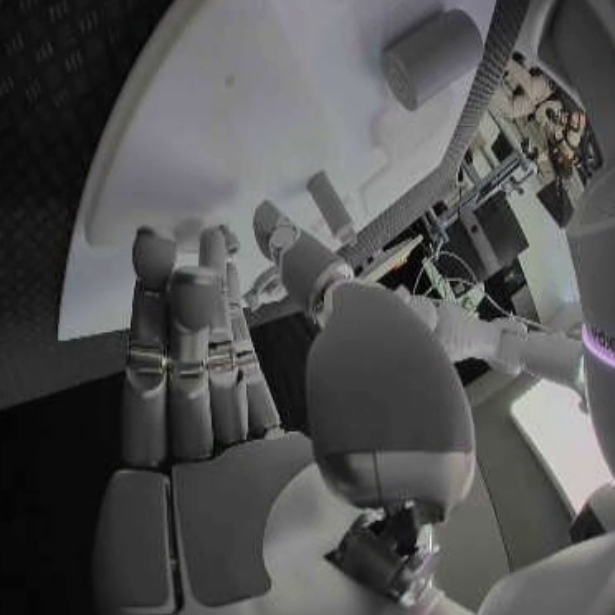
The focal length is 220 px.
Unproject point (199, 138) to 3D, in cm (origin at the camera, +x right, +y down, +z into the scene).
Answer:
(-4.4, -5.7, 7.5)

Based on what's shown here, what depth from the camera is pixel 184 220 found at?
0.11 m

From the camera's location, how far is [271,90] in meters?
0.08

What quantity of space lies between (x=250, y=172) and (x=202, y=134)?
40mm

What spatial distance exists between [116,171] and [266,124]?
70 mm

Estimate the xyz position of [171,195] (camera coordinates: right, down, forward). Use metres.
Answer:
(-0.065, -0.043, 0.089)

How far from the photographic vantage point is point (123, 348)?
0.20 m

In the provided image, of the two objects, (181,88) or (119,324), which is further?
(119,324)

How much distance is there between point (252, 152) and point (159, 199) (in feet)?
0.16

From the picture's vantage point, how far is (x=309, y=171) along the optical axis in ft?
0.48

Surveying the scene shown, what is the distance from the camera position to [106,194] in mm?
62

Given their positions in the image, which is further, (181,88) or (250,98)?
(250,98)

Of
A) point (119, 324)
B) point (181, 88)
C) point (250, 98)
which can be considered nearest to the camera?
point (181, 88)

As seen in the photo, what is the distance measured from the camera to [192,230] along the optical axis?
0.393 ft

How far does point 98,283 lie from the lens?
10.4 centimetres

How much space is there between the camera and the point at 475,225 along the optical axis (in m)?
0.91

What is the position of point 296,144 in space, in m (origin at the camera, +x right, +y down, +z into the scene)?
(-0.005, -0.076, 0.117)

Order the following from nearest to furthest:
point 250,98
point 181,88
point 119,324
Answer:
1. point 181,88
2. point 250,98
3. point 119,324

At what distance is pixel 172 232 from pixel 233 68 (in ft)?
0.26

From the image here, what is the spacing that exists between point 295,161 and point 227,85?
68mm

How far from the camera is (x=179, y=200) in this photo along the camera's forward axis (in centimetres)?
9.5

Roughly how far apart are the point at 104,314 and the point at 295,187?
0.17 metres
